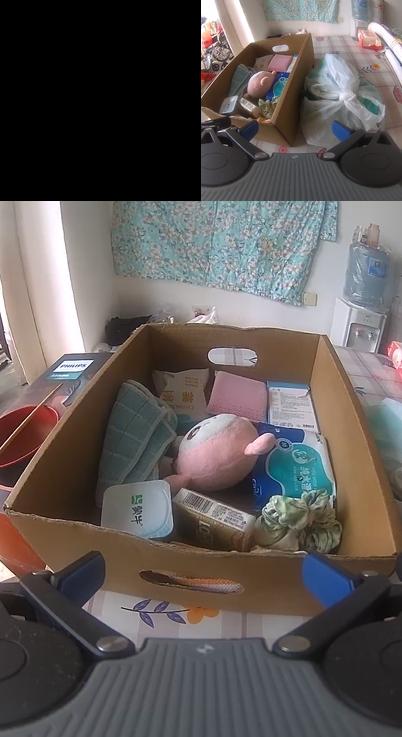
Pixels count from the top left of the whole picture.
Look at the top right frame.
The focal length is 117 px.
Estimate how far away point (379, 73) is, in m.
0.337
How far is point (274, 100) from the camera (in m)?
0.270
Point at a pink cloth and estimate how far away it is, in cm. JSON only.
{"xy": [280, 62], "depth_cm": 44.5}
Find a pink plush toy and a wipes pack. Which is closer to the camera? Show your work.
Pink plush toy: pixel (259, 85), depth ≈ 32.3 cm
Wipes pack: pixel (369, 40), depth ≈ 43.1 cm
Compare the depths: 32.3 < 43.1
Closer to the camera: pink plush toy
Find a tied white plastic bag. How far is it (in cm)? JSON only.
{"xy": [339, 99], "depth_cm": 21.0}
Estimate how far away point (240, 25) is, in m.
1.333
